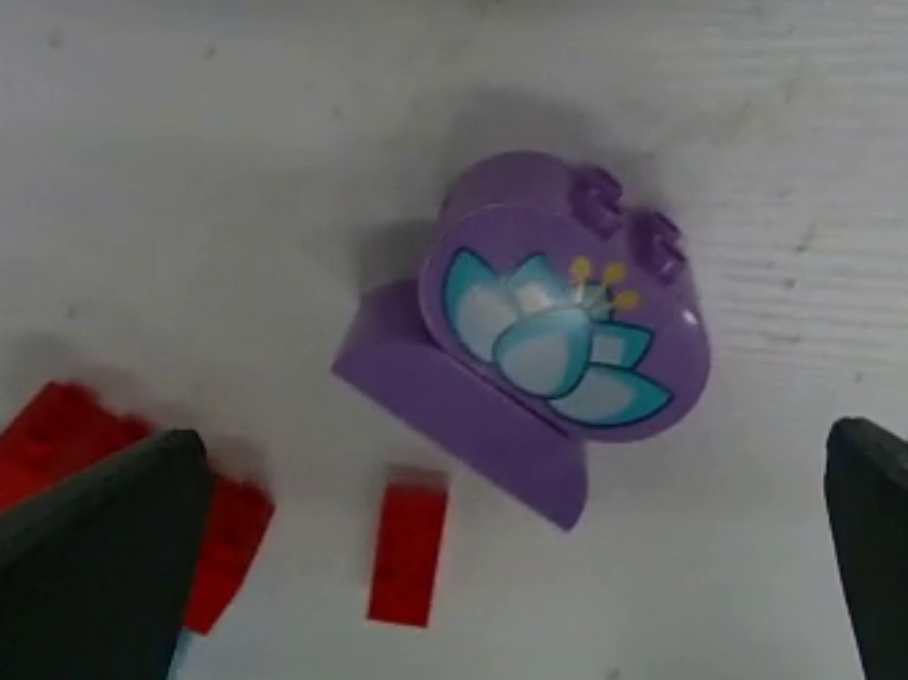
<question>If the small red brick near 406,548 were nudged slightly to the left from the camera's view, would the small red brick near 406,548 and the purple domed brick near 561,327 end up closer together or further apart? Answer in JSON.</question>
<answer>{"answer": "further apart"}</answer>
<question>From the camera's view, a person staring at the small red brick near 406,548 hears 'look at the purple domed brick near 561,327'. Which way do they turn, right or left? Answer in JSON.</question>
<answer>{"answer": "right"}</answer>
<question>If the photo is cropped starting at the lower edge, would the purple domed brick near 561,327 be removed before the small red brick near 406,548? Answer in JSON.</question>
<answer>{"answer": "no"}</answer>
